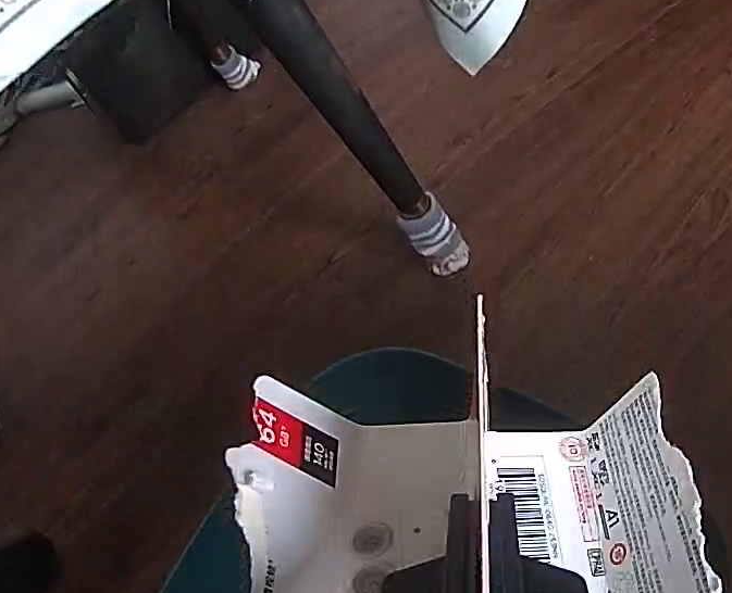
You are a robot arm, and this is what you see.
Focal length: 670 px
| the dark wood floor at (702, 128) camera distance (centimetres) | 69.7 |
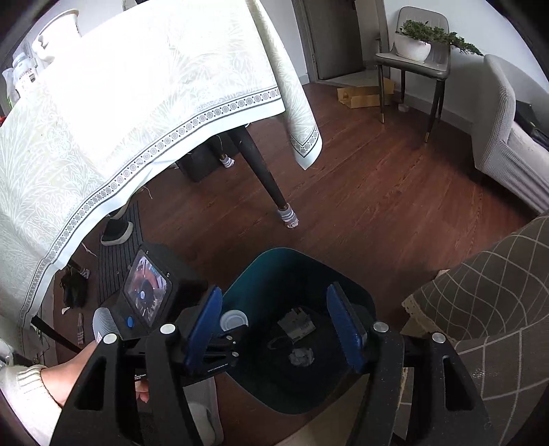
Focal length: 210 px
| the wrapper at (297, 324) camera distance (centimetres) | 52.0 |
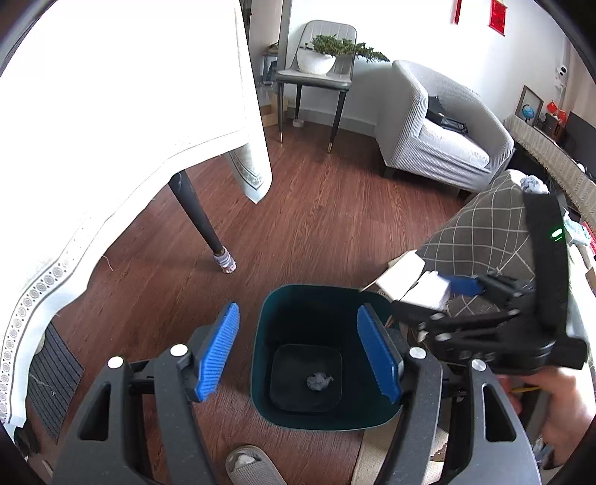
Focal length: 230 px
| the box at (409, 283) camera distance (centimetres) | 18.8 |
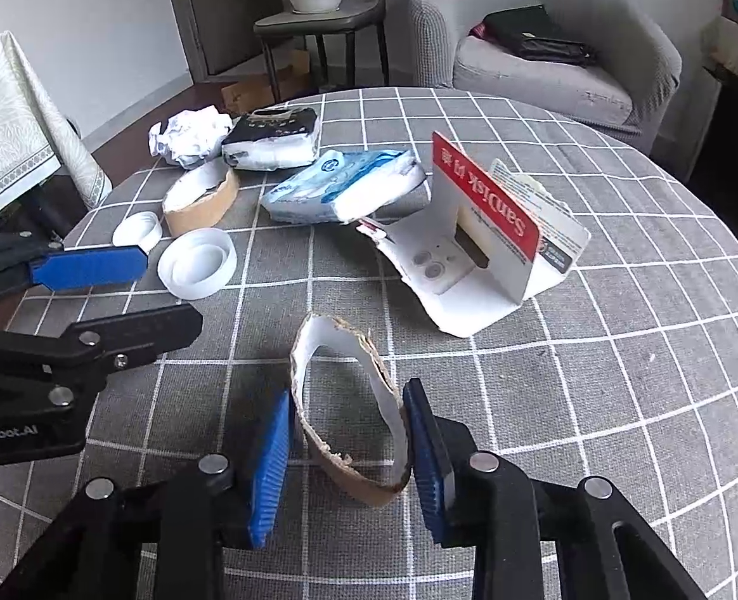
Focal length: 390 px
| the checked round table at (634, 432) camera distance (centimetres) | 11.8 |
